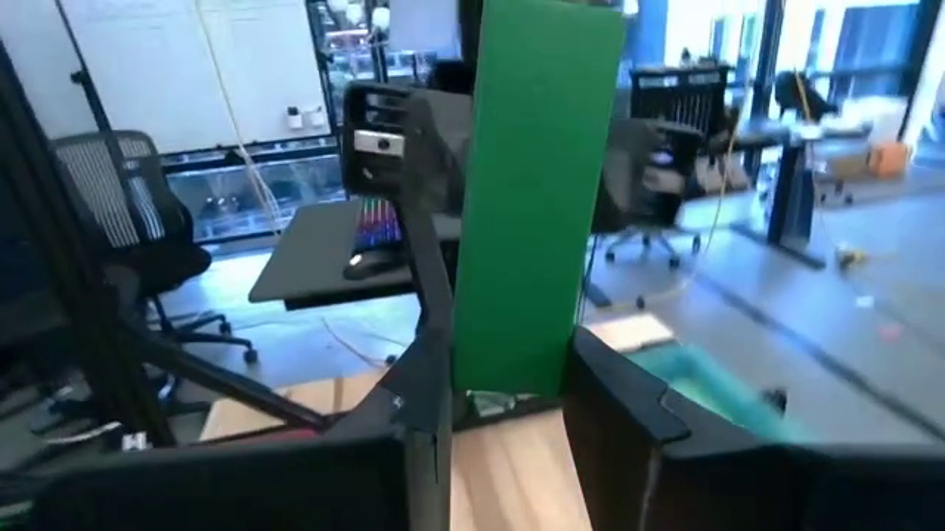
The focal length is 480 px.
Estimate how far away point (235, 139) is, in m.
2.868
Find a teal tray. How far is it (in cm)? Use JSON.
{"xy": [681, 363], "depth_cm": 70.7}
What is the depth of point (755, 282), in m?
2.846
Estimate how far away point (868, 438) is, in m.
1.739
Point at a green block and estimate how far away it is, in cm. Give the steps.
Position in the image: (552, 42)
Edges: (467, 190), (594, 203)
Apparent span = √((594 - 467)² + (203 - 190)²) = 128 px
True span ≈ 2.2 cm
Distance = focal length × true span / apparent span = 480 × 2.2 / 128 = 8.2 cm
